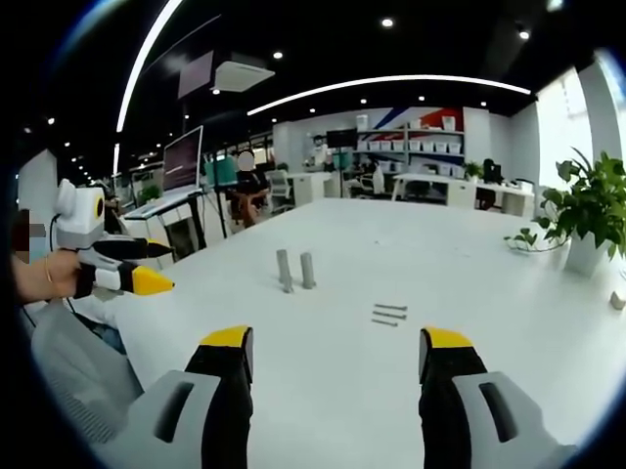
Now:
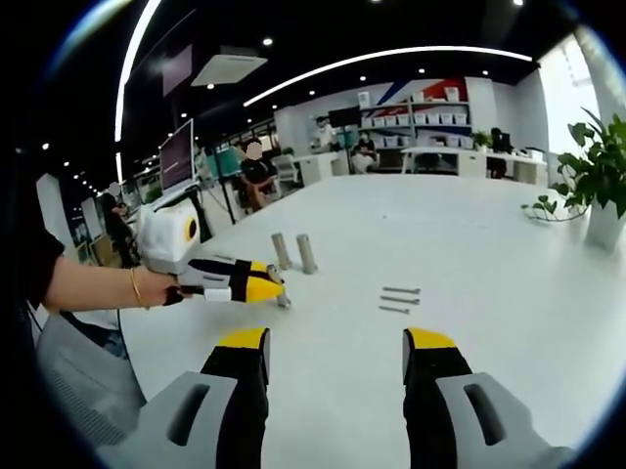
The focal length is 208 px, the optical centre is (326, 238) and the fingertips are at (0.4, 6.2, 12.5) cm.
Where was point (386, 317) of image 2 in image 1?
[378, 330]
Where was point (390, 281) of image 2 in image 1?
[381, 299]
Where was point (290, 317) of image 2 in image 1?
[289, 327]
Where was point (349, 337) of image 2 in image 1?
[345, 345]
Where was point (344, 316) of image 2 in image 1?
[340, 327]
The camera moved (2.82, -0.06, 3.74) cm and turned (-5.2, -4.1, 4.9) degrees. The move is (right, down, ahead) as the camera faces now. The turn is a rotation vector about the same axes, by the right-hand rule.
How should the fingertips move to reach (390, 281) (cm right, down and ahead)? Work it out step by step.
Same point in image 1: (381, 299)
Lens distortion: too large to triangulate
Depth by eye: about 28.5 cm
Right of the camera: about 9.3 cm
Down from the camera: about 6.2 cm
Offset = (right, down, depth) - fingertips = (9.3, 6.2, 28.5) - (0.4, 6.2, 12.5) = (8.9, 0.0, 16.0) cm
Between the fingers? no
